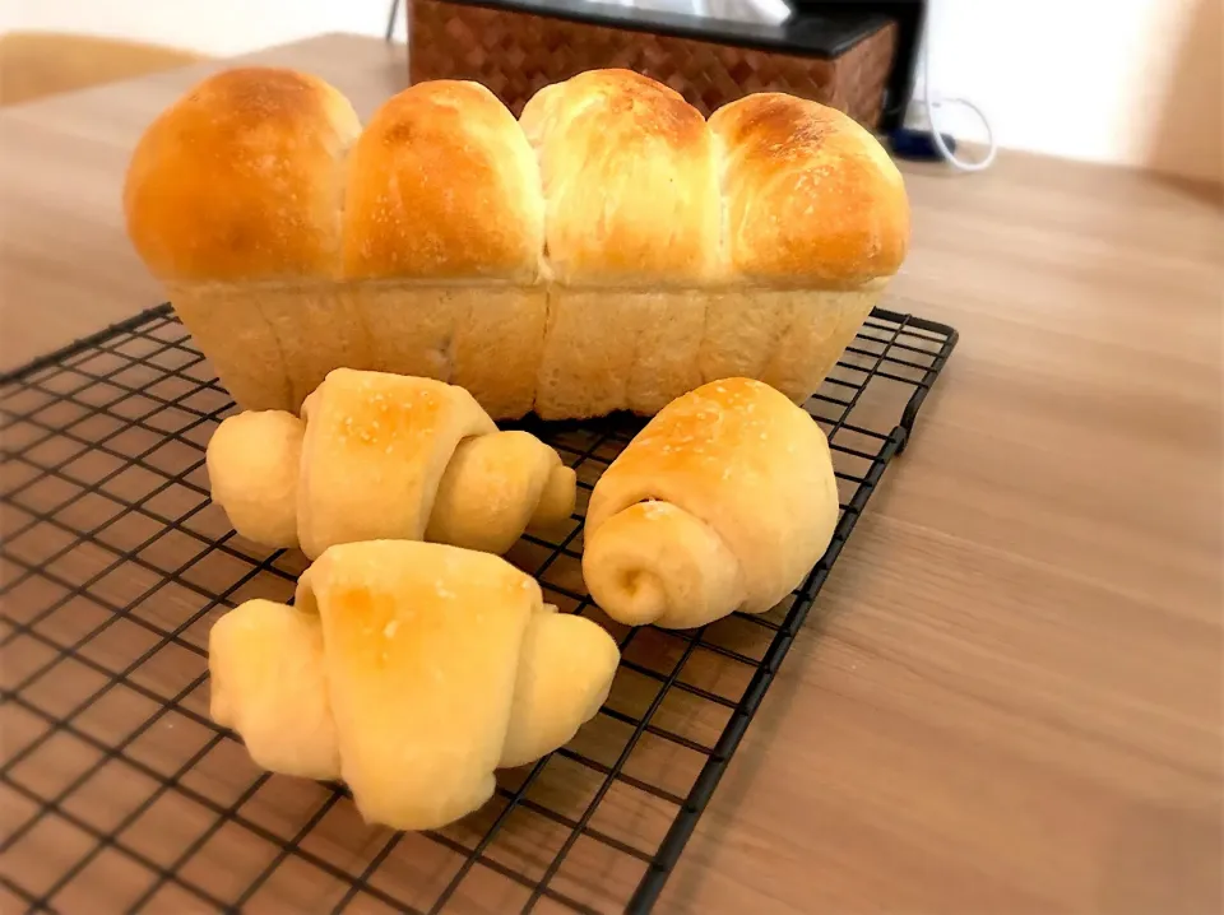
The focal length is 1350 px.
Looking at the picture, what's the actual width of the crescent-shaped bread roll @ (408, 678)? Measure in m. 0.091 m
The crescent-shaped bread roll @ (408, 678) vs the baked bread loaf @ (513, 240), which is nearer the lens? the crescent-shaped bread roll
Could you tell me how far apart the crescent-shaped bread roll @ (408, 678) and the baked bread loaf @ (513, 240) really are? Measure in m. 0.145 m
